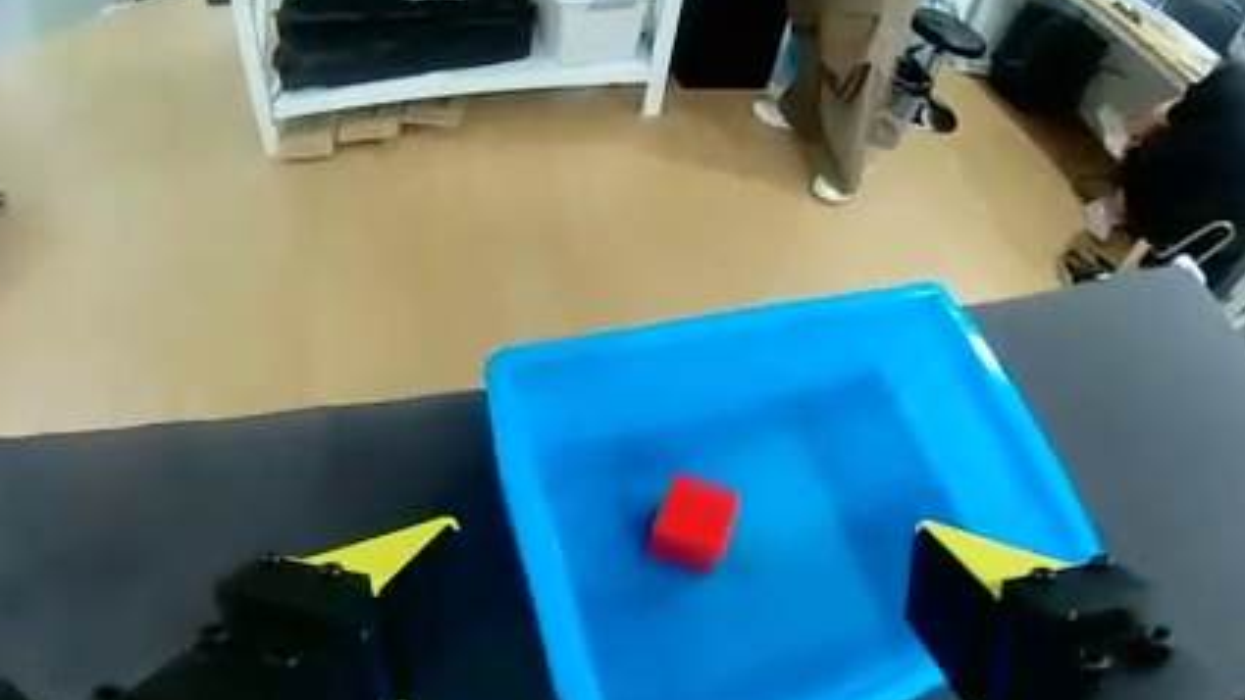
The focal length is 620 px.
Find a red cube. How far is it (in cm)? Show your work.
Pixel: (693, 522)
Edges: (653, 512), (732, 536)
Span in pixels = sqrt((732 - 653)**2 + (536 - 512)**2) = 83 px
True span ~ 3.3 cm
Depth = focal length * true span / span in pixels = 620 * 3.3 / 83 = 24.7 cm
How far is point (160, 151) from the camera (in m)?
1.313
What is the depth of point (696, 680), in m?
0.219
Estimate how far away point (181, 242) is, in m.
1.138
